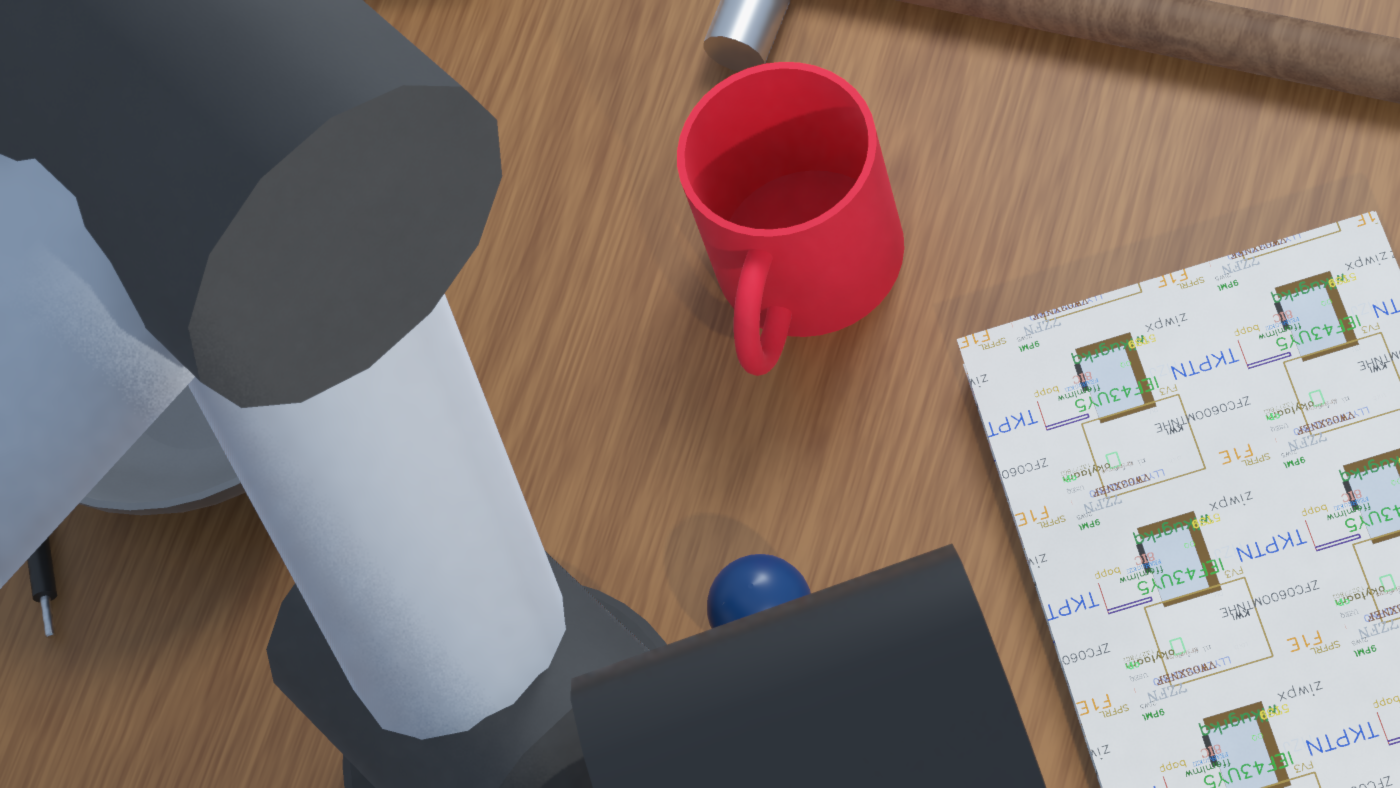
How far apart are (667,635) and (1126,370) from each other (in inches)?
7.93

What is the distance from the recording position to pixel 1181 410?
1243 millimetres

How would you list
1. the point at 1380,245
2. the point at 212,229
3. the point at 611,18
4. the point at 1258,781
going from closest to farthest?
the point at 212,229
the point at 1258,781
the point at 1380,245
the point at 611,18

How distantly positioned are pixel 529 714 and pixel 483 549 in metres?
0.096

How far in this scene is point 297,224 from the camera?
820mm

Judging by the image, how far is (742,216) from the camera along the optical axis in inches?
52.67

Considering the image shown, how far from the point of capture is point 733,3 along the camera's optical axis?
1358mm

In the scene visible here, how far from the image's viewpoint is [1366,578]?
120.0 cm

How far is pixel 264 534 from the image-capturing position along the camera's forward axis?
4.322 feet

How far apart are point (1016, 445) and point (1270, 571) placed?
0.354 feet

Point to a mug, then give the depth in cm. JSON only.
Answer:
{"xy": [785, 177], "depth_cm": 134.2}

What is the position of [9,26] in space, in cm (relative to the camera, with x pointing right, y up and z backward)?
(-17.5, 9.3, -84.1)

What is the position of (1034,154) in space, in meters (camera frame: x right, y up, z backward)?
(0.134, 0.096, -1.331)

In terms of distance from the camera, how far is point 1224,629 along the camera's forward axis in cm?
120.1

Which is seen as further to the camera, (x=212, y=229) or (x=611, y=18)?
(x=611, y=18)

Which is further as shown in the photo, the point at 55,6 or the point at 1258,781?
the point at 1258,781

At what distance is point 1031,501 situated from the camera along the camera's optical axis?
1238 millimetres

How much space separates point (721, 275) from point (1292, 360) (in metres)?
0.224
